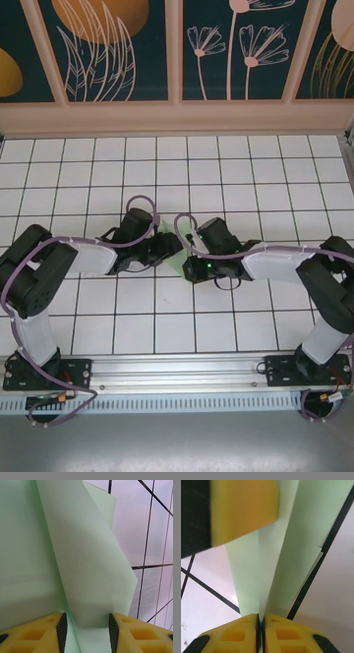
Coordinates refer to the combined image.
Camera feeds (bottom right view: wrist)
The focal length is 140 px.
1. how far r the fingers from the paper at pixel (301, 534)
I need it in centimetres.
About 6.1 cm.
